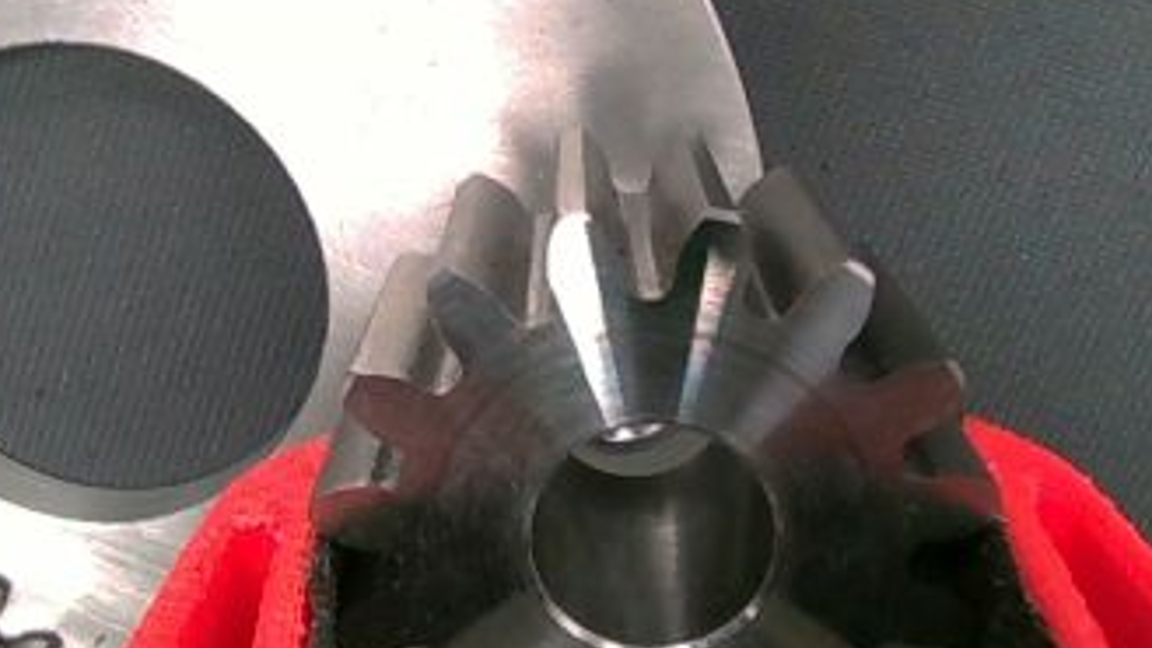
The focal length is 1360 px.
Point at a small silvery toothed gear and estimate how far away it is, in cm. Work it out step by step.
Location: (656, 471)
Endpoints: (348, 402), (956, 580)
Size in pixels = √((956 - 348)² + (580 - 402)²) = 634 px
Actual size ≈ 3.9 cm
Depth = focal length · actual size / size in pixels = 1360 · 3.9 / 634 = 8.4 cm
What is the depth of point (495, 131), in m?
0.131
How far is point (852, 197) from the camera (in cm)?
13.6
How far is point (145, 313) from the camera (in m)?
0.143
